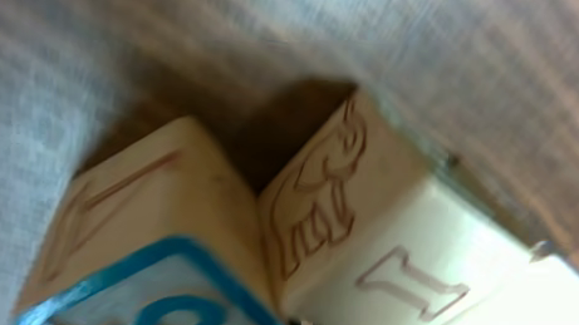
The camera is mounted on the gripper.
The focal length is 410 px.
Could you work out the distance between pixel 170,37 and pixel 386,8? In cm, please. 3.5 cm
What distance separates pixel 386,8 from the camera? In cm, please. 6.8 cm
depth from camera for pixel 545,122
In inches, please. 3.4 in
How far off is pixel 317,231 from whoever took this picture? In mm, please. 61 mm
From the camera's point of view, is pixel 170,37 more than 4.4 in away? no
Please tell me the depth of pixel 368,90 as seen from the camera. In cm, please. 7.6 cm
